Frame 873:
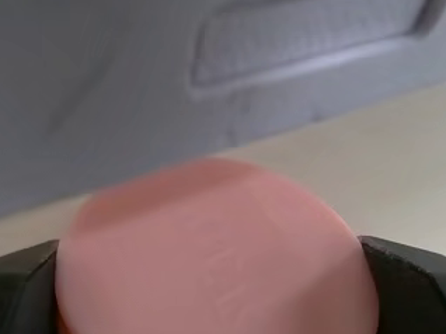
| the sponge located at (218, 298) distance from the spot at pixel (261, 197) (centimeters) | 2.1 |
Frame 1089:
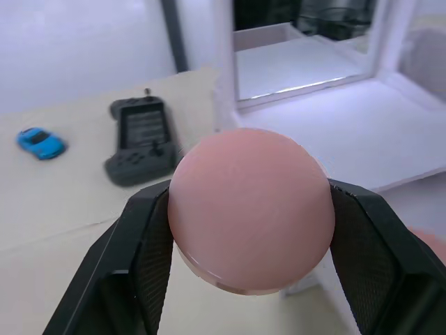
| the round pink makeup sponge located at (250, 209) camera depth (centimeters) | 7.9 |
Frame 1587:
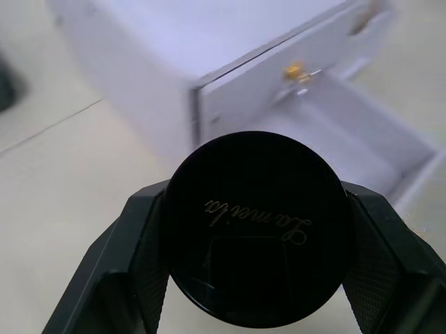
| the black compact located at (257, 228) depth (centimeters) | 7.5 |
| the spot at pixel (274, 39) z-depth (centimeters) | 16.4 |
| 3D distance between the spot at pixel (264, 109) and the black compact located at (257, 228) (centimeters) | 13.9 |
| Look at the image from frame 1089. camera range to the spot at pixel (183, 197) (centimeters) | 8.2 |
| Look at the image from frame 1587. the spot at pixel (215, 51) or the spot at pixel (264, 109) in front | spot at pixel (215, 51) |
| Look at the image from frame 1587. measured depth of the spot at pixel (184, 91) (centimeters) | 14.2 |
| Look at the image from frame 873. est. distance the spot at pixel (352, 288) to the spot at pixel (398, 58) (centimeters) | 3.5 |
